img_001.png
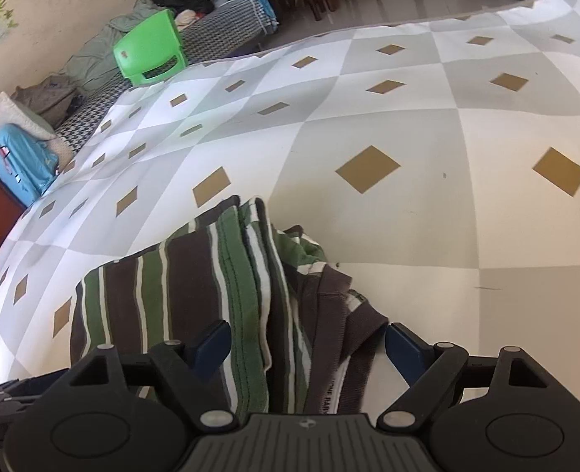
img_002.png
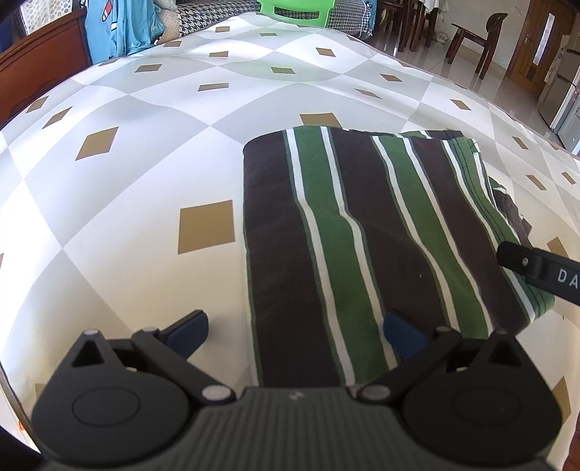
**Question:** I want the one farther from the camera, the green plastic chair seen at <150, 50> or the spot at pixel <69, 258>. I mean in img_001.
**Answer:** the green plastic chair seen at <150, 50>

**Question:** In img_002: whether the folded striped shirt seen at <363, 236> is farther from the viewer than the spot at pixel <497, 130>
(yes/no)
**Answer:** no

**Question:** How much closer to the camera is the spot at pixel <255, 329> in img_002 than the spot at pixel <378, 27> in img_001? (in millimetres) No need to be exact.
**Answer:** 425mm

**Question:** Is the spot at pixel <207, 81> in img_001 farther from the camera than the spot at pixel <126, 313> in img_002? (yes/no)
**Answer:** yes

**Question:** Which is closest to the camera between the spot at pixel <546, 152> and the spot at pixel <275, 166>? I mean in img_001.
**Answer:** the spot at pixel <546, 152>

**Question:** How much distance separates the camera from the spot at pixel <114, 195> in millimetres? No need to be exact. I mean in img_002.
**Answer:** roughly 192mm

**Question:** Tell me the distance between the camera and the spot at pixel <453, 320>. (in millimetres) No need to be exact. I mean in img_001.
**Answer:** roughly 149mm

